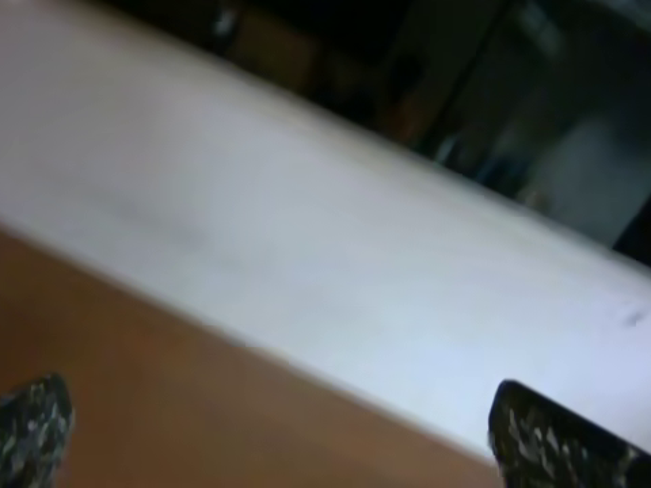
(1) I want the one farther from the camera, the white wall located at column 303, row 271 or the surface at column 153, row 363.
Solution: the white wall located at column 303, row 271
(2) what's the real distance the surface at column 494, row 271 to the surface at column 648, row 22
Solution: around 442 mm
(3) Find the depth of the surface at column 303, row 94.
Solution: around 687 mm
(4) am i right that the surface at column 21, row 437 is further from camera than the surface at column 494, row 271
(Y/N)
Solution: N
(5) More than 1200 mm between the camera and the surface at column 431, row 86? (Y/N)
Solution: N
